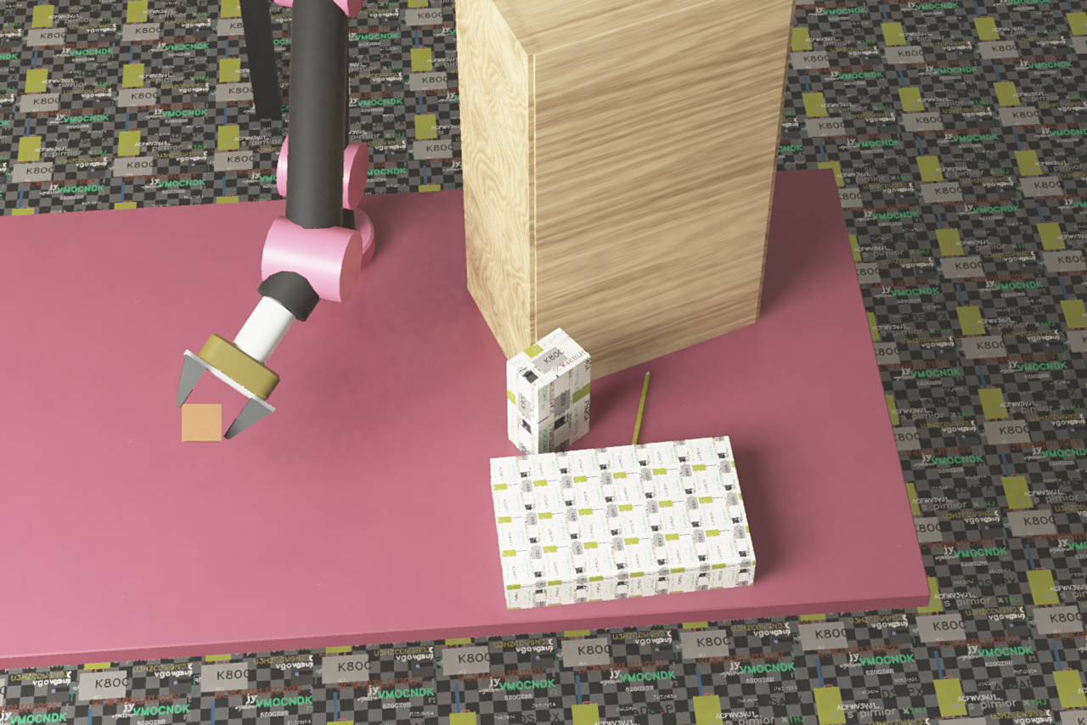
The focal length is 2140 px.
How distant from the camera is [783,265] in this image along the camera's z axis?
9.814ft

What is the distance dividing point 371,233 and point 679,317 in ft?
1.51

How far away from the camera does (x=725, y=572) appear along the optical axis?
262.5 cm

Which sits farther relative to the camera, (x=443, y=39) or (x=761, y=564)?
(x=443, y=39)

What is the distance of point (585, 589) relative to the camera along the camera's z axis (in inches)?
103.02

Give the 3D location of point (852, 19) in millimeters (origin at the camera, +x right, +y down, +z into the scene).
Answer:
(661, -735, 4588)

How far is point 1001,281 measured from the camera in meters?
4.11

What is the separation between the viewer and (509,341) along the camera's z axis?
2.85 meters

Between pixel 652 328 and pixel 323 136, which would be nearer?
pixel 323 136

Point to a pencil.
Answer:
(641, 408)

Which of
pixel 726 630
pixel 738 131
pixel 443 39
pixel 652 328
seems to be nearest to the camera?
pixel 738 131

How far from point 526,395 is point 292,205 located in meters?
0.37

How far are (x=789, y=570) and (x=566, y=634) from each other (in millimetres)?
1002

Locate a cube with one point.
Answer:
[201,423]

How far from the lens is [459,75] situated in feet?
8.69

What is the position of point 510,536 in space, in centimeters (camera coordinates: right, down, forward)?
(-4.0, 21.4, 263.4)

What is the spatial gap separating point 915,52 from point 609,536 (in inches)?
86.39

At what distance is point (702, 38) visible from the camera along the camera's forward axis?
2.46 meters

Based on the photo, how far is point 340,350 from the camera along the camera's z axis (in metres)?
2.90
